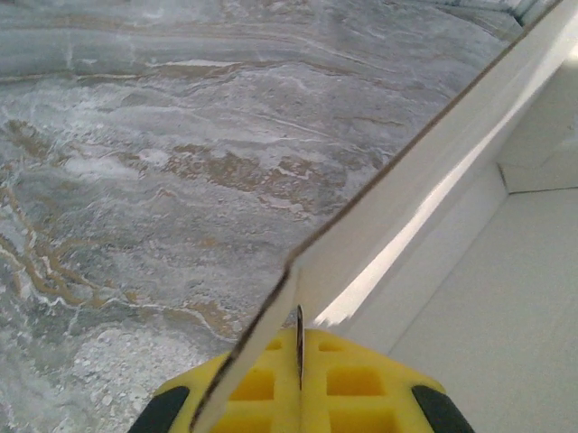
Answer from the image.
Could you estimate how much farther pixel (126, 114) is from the camera than pixel (66, 339) in cm? Say it as you would aloud.
Seven centimetres.
Which of pixel (135, 374) and pixel (230, 310) is at the greater distance from the camera?
Pixel (230, 310).
How far away from the viewer does pixel (117, 126) sit in cm? Say it as you would aloud.
Twenty-two centimetres.
I'd like the distance from the camera to pixel (128, 325). I need it in cm. Say it as you would aloud.
Seventeen centimetres.
distance from camera to pixel (110, 161) in cm? Say it as you would aloud.
Twenty-one centimetres.
What's the as-the-crow-flies distance from pixel (128, 325) to pixel (135, 374) in cm? Say it as you would aloud.
Two centimetres.
